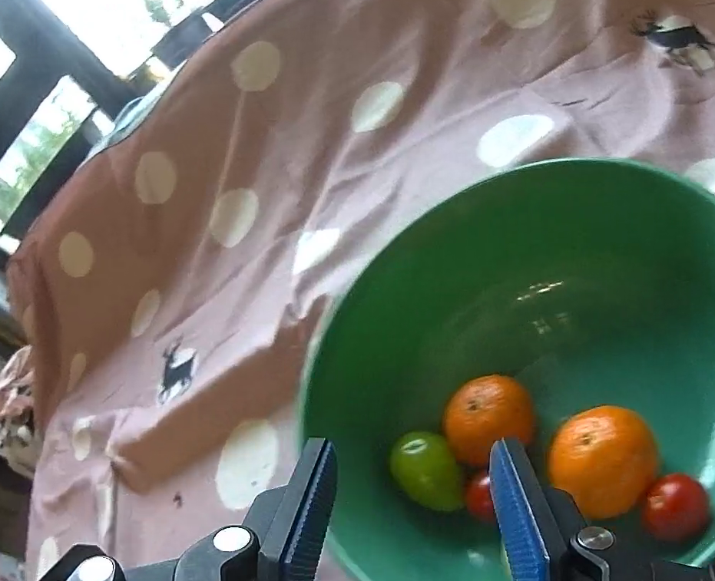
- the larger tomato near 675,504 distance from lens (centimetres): 13
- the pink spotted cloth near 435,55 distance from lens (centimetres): 46
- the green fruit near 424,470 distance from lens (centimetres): 20
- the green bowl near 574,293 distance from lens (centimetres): 23
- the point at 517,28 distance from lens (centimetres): 41
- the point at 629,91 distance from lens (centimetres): 32
